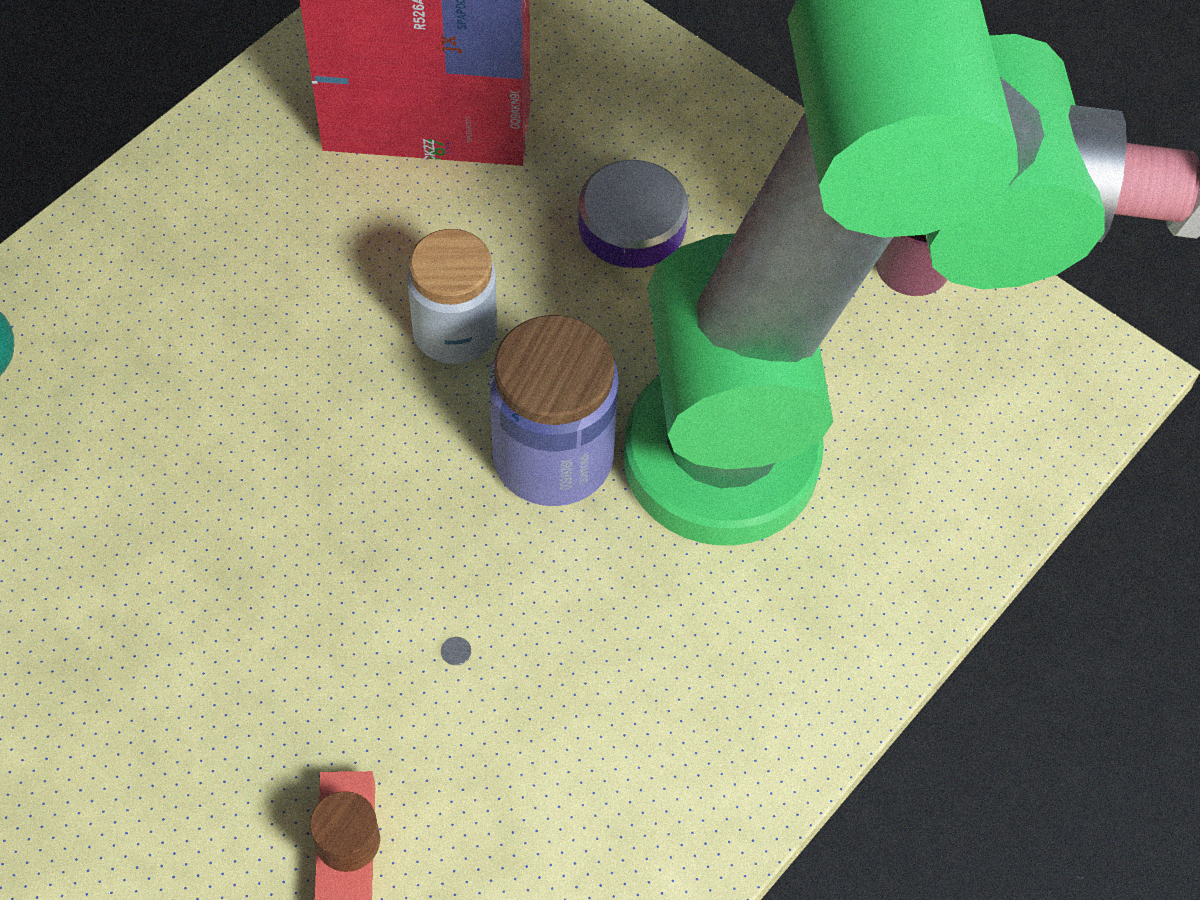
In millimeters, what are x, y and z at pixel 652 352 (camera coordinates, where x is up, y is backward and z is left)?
(74, -1506, -40)

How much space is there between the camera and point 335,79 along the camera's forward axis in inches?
59.61

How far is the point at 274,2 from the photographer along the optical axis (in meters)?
2.490

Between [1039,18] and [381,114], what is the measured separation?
48.85 inches

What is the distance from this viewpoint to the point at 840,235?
1154 mm

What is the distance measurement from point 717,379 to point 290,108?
0.532 metres

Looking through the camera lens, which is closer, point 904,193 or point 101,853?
point 904,193

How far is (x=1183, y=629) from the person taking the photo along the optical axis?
2094 mm

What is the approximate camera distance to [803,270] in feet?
3.890

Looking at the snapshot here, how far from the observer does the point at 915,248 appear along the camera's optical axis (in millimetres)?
1467

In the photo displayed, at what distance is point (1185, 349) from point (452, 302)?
1.148 meters

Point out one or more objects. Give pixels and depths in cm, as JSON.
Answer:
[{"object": "jar", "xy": [553, 410], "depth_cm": 132.8}]

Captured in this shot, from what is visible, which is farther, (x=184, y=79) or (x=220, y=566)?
(x=184, y=79)

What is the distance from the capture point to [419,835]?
1314mm

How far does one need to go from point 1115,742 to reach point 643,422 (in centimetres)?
83.7

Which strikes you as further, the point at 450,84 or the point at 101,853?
the point at 450,84

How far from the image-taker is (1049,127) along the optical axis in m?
1.211

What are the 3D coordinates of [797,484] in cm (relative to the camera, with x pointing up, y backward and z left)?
(-2.5, -141.3, -14.1)
